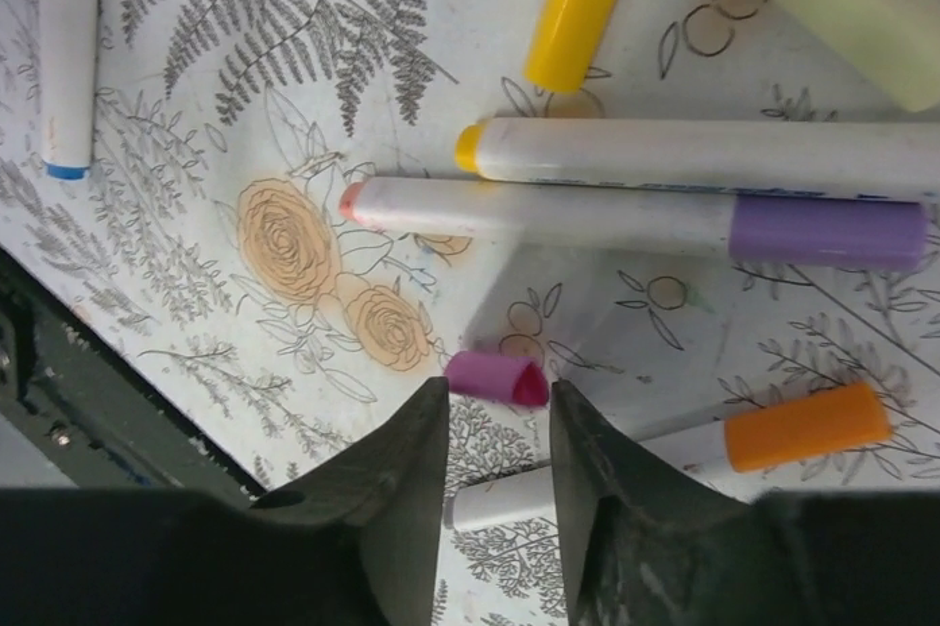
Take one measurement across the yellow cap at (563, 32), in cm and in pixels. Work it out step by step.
Real size ≈ 1.2 cm
Opposite edges: (538, 24), (598, 45)
Size in pixels = √((598 - 538)² + (45 - 24)²) = 64 px
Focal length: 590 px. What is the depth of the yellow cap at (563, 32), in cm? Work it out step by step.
Distance = focal length · real size / size in pixels = 590 · 1.2 / 64 = 11.1 cm
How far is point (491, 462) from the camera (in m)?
0.17
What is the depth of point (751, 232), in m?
0.10
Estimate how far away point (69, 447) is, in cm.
29.9
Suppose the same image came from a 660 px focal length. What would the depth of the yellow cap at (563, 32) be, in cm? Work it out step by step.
Distance = focal length · real size / size in pixels = 660 · 1.2 / 64 = 12.4 cm
